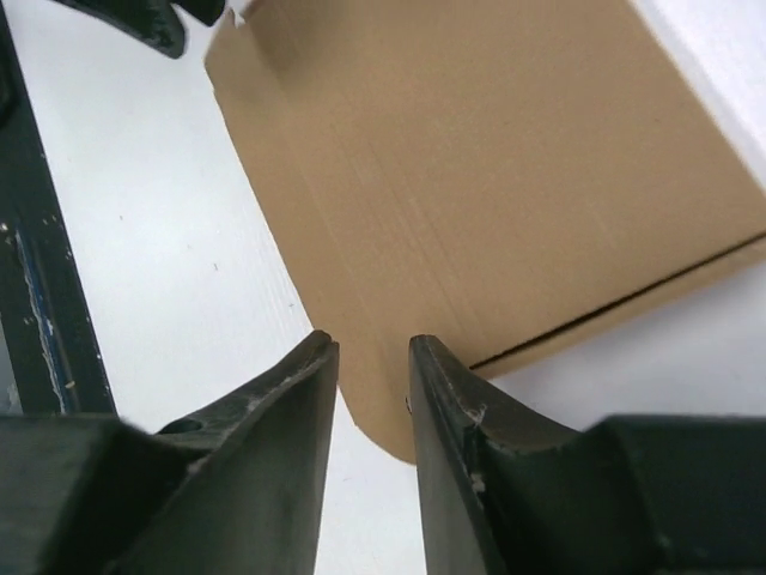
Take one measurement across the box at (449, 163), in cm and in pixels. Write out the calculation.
Physical size ≈ 15.7 cm
Edges: (284, 259), (656, 44)
Size in the image = √((656 − 284)² + (259 − 44)²) = 430 px
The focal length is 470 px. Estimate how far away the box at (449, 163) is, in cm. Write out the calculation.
Depth = focal length × physical size / size in the image = 470 × 15.7 / 430 = 17.2 cm
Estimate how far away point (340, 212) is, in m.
0.197
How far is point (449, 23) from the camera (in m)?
0.170
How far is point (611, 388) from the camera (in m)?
0.175
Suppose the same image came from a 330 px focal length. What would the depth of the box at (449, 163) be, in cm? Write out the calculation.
Depth = focal length × physical size / size in the image = 330 × 15.7 / 430 = 12.0 cm
